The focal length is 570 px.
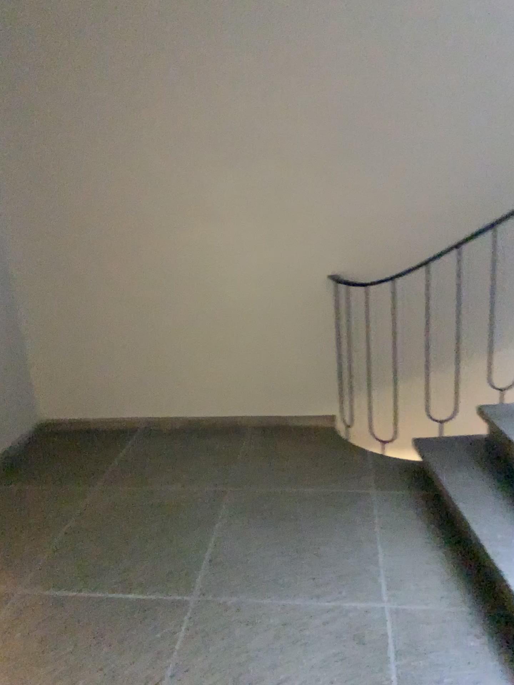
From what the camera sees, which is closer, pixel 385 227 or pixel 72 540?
pixel 72 540

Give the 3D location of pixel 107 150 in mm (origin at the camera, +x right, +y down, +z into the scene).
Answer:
(-802, -998, 3047)

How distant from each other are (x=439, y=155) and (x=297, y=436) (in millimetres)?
1683

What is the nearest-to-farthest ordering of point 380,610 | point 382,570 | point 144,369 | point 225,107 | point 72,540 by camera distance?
point 380,610 < point 382,570 < point 72,540 < point 225,107 < point 144,369

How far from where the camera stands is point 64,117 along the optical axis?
9.94 ft

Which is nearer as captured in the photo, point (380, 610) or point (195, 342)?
point (380, 610)

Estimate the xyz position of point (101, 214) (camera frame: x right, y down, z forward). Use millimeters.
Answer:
(-859, -675, 3152)

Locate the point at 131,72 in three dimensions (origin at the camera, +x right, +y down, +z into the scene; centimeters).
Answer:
(-64, -136, 292)

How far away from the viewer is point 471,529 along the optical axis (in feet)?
6.72

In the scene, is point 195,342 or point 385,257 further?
point 195,342

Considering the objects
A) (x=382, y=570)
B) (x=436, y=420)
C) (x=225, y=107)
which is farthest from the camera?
(x=436, y=420)

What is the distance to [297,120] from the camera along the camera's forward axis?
114 inches

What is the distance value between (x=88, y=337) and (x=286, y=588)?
195 cm

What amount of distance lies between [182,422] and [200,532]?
3.57ft

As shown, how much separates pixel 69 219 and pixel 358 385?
6.20ft

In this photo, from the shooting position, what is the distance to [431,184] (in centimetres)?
288

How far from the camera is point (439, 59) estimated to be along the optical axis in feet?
8.93

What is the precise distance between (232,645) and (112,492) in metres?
1.16

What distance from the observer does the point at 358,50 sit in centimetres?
276

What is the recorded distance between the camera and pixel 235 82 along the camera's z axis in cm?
288

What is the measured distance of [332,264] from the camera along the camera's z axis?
3.07m

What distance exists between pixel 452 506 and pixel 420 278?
4.11 ft

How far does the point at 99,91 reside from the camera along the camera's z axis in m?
2.96
